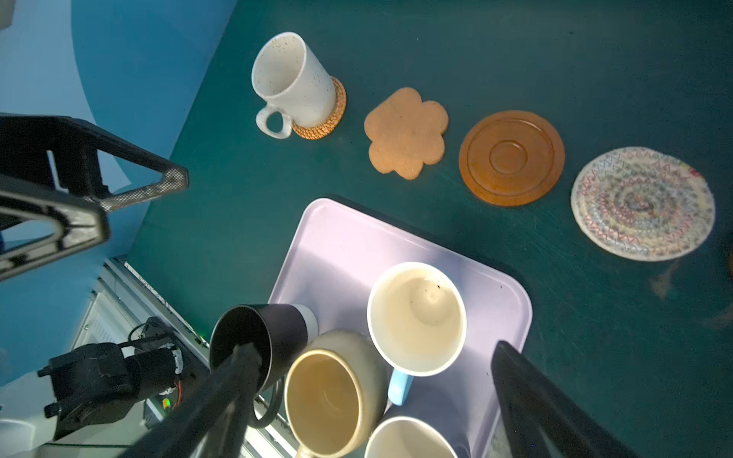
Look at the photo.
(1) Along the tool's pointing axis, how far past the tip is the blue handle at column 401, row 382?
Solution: 0.071 m
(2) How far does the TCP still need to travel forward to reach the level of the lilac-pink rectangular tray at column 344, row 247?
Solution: 0.242 m
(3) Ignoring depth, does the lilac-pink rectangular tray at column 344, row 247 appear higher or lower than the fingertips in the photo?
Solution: higher
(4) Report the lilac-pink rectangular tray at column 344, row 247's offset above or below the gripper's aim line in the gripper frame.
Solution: down: 0.118 m
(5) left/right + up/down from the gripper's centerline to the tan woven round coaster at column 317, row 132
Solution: left: 0.079 m / up: 0.007 m
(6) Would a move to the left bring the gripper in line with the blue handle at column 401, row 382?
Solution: no
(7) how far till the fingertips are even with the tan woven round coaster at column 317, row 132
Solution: 0.365 m
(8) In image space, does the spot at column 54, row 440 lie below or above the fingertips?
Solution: below
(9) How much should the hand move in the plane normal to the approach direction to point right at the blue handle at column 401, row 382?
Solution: right: 0.029 m / down: 0.131 m
